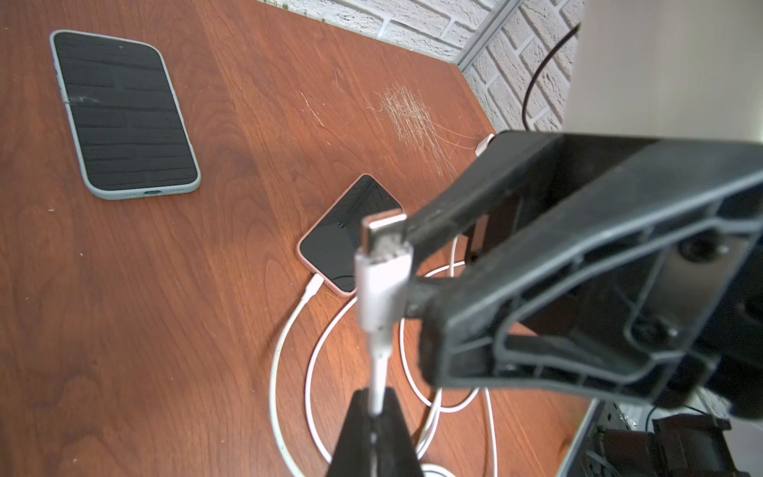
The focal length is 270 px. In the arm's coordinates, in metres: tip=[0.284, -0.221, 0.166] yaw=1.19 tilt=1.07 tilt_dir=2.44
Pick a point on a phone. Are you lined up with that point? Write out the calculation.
Phone: at (136, 156)
Going straight down, the gripper lands at: (280, 400)
Error right in the image ≈ -0.146 m
Error up in the image ≈ 0.161 m
Image right, in the arm's axes = (cos(yaw), sin(yaw)) = (cos(1.19), sin(1.19)) = (0.372, 0.928)
Image up, in the arm's axes = (-sin(yaw), cos(yaw)) = (-0.928, 0.372)
Move = error right × image right + error up × image up = -0.146 × (0.372, 0.928) + 0.161 × (-0.928, 0.372) = (-0.204, -0.076) m
Target = tip + move = (0.284, -0.221) + (-0.204, -0.076) = (0.080, -0.297) m
Distance to move = √((-0.204)² + (-0.076)²) = 0.218 m
Lined up (within 0.02 m)? 0.218 ≥ 0.02, so no
